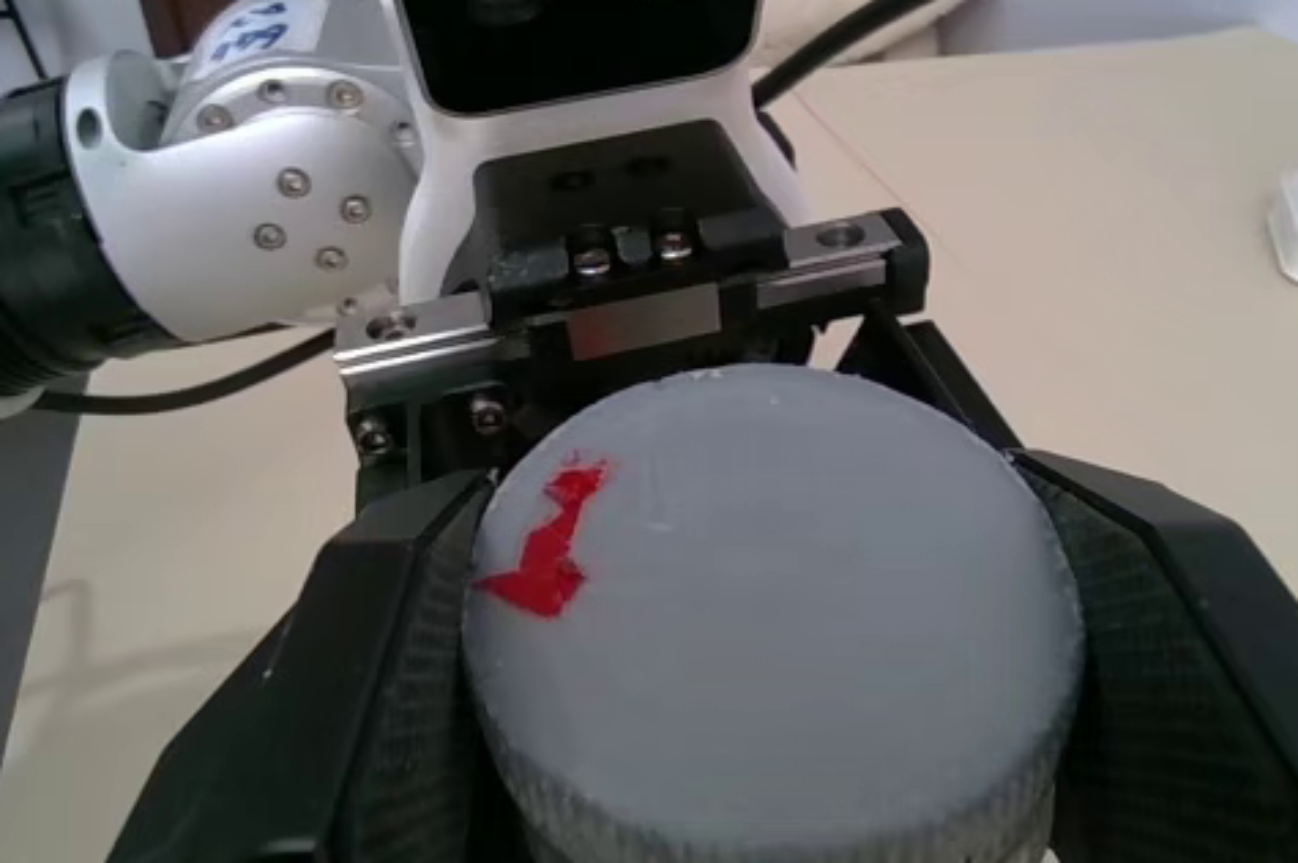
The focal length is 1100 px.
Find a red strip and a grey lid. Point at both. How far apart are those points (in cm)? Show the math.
Red strip: at (547, 580), depth ≈ 8.2 cm
Grey lid: at (788, 716), depth ≈ 7.4 cm
Gap across the image ≈ 1.9 cm
Depth gap = 8.2 - 7.4 = 0.8 cm
Distance = √(gap across the image² + depth gap²) = √(1.9² + 0.8²) = 2.1 cm
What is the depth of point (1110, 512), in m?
0.080
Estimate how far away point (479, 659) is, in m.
0.078
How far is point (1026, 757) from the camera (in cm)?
7.3
